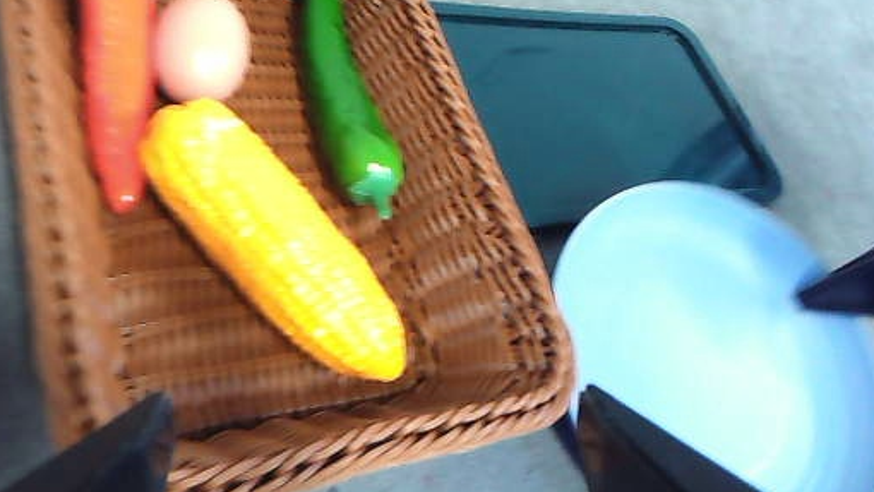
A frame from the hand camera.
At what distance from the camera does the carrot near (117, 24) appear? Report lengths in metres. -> 0.325
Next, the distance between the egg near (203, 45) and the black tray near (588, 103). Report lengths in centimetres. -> 27.6
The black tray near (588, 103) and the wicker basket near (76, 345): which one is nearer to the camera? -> wicker basket
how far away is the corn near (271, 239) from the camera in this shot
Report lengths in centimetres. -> 29.6
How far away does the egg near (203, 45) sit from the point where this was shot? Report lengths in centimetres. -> 34.2
